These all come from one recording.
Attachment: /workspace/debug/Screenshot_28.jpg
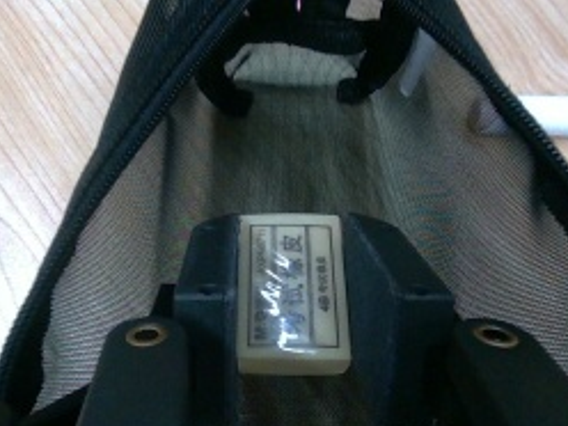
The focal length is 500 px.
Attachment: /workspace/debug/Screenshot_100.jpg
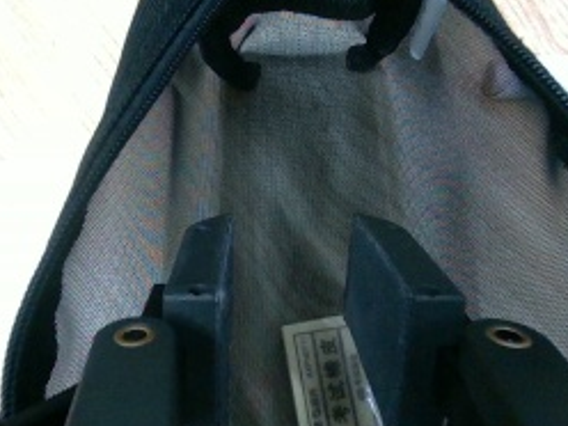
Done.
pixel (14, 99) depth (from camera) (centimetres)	17.0
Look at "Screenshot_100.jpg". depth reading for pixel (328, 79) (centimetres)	17.1
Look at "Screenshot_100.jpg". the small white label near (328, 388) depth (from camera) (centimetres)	14.2
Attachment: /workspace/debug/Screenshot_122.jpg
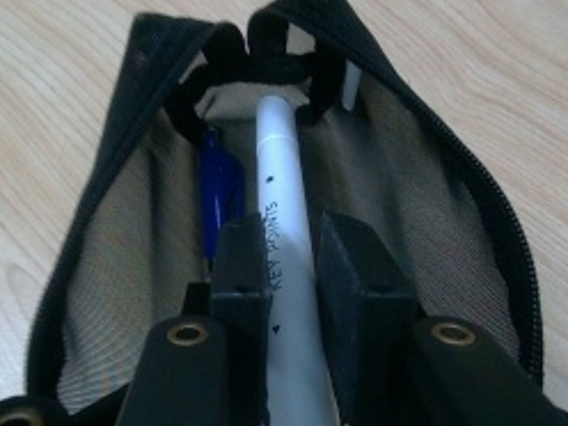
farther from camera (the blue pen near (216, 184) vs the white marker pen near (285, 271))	blue pen
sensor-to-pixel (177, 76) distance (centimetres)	12.4
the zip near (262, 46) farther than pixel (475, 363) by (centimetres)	9.9
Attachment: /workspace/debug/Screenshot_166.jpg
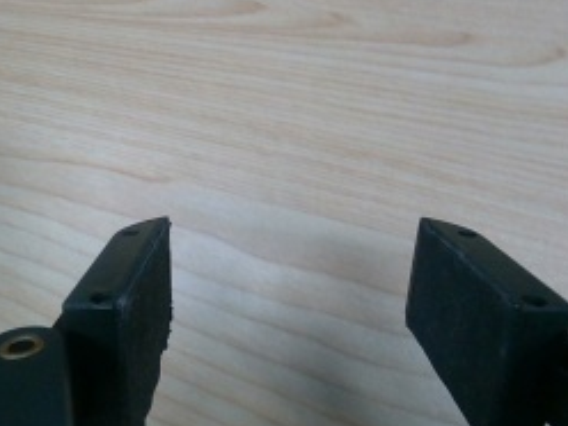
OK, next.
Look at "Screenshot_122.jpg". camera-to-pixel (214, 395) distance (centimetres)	6.0
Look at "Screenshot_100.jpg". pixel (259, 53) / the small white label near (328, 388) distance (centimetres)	11.2
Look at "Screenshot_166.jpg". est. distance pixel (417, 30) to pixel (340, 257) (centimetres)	10.6
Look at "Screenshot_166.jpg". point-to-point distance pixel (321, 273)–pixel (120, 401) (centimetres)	8.6
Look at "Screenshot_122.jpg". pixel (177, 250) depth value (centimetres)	17.8
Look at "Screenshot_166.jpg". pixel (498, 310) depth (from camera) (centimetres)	7.5
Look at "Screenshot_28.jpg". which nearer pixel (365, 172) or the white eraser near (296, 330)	white eraser near (296, 330)
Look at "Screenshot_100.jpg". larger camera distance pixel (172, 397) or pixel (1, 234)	pixel (1, 234)
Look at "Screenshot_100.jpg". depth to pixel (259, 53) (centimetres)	17.3
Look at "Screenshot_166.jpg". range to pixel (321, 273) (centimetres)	14.8
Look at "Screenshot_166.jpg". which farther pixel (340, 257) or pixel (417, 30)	pixel (417, 30)
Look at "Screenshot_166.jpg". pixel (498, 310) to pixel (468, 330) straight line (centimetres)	0.9
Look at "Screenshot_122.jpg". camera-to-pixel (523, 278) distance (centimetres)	8.9
